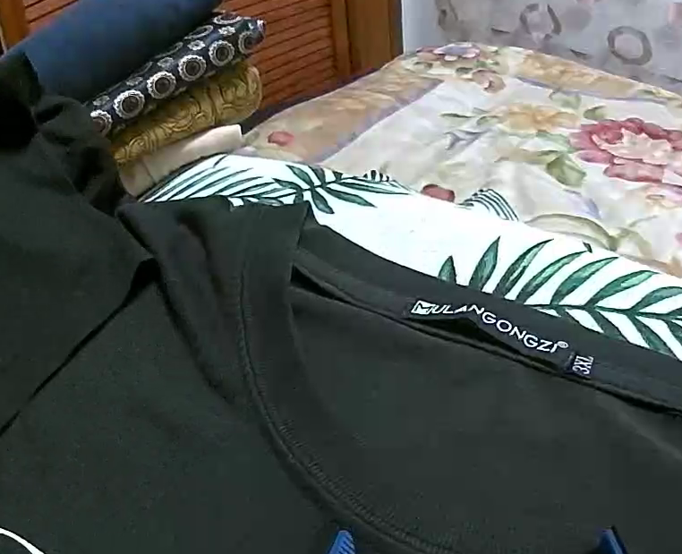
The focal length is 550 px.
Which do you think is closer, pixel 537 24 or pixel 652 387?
pixel 652 387

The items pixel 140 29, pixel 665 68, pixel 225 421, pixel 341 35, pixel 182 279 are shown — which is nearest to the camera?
pixel 225 421

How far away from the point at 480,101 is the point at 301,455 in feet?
3.41

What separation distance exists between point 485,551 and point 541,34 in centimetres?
191.0

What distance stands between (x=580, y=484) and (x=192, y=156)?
0.29 m

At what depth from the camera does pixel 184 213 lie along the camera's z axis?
22.4cm

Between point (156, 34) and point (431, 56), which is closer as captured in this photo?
point (156, 34)

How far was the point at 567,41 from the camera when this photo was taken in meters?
1.64

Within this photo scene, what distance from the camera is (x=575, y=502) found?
0.358 feet

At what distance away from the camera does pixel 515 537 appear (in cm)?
10.6

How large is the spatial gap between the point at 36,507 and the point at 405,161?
811 millimetres

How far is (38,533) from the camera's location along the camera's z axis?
0.435 ft

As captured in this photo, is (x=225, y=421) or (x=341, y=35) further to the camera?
(x=341, y=35)

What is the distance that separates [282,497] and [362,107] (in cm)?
98.7

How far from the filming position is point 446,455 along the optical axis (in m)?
0.13

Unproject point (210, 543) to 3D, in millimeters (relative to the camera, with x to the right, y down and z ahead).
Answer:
(-34, 61, 123)

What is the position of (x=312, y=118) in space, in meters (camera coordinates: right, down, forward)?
(-0.061, -0.290, 1.003)

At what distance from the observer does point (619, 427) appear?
119mm

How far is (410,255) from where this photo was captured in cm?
19.3

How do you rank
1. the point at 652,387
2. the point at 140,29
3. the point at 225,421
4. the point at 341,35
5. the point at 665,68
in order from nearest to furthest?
1. the point at 652,387
2. the point at 225,421
3. the point at 140,29
4. the point at 341,35
5. the point at 665,68

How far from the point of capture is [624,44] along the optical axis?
1.51 meters

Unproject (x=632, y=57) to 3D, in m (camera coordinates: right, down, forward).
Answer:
(0.850, -0.744, 1.512)

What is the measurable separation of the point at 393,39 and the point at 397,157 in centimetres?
130.6
